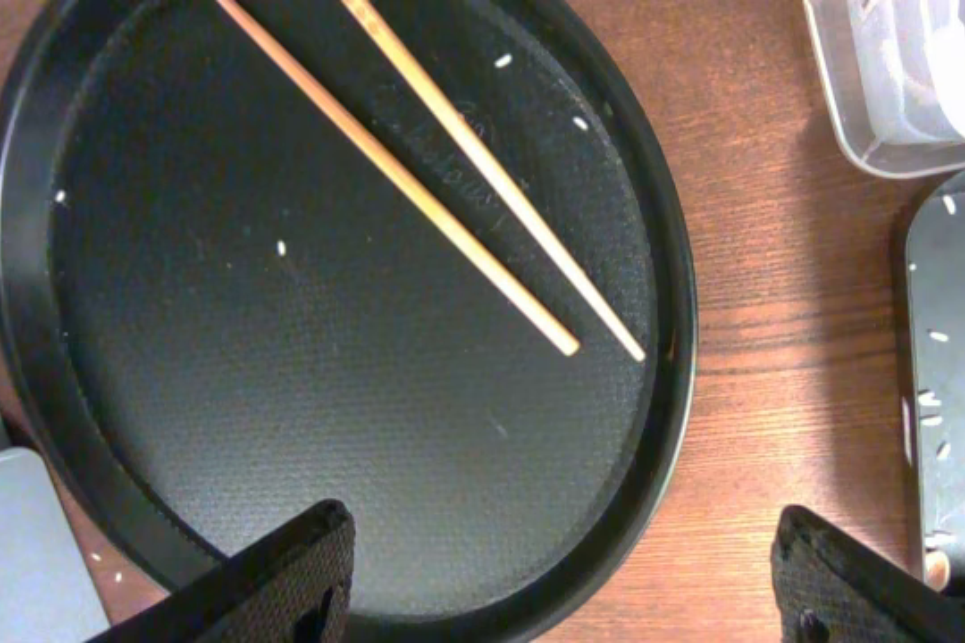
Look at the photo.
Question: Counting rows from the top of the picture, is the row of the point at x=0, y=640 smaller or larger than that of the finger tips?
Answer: larger

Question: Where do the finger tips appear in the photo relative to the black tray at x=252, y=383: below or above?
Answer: below

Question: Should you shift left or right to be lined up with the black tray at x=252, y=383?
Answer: left

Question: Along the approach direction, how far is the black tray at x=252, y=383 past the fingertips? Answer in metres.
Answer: 0.186 m

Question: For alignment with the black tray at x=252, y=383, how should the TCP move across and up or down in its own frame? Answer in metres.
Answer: left: 0.160 m / down: 0.082 m

